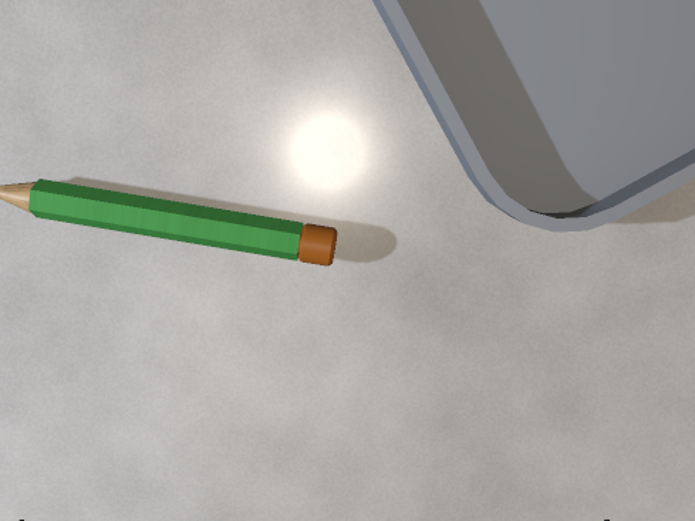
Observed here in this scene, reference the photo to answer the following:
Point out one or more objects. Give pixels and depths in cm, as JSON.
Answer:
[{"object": "pencil", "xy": [172, 220], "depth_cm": 17.3}]

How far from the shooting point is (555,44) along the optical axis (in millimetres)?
170

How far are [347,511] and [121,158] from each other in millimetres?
120

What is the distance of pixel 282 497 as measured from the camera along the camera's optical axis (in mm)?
197

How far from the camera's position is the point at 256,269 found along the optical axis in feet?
0.606

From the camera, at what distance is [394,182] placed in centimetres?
18.0

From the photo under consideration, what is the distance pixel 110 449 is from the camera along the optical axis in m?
0.195

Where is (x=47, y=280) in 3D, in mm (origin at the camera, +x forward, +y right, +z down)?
(187, -84, 6)

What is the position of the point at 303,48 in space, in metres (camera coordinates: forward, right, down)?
(0.174, -0.012, -0.055)

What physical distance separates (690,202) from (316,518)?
0.455 feet

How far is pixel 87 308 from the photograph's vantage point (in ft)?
0.617

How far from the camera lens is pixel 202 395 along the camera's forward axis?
0.629ft

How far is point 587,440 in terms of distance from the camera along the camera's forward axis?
19.2 centimetres
